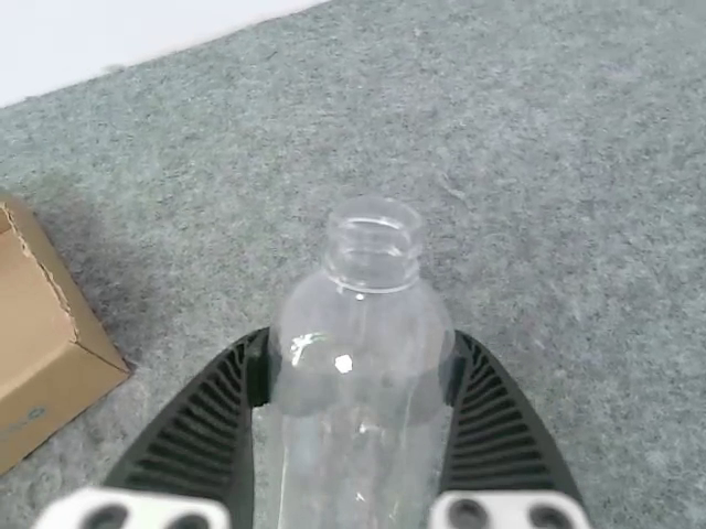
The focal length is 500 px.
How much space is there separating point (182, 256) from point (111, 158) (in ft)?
0.331

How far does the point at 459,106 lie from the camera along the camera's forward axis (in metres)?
0.314

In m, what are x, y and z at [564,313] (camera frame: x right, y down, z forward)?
(0.106, 0.025, 0.246)

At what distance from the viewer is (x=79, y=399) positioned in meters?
0.245

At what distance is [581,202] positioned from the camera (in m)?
0.272

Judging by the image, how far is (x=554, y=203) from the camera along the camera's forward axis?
0.898 feet

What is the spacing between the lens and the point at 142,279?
0.292m

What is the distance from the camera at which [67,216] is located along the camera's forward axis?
0.322m

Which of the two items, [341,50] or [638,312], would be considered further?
[341,50]

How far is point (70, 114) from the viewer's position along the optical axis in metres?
0.367

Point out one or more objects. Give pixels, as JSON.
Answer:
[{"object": "open-necked clear bottle", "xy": [359, 331]}]

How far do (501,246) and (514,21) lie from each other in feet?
0.575

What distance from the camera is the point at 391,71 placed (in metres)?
0.336

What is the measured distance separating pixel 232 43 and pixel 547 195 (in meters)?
0.253

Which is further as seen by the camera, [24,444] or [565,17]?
[565,17]

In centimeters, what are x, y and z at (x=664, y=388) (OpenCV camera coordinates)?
(14.1, 5.7, 22.4)

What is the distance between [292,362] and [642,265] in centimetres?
20.4
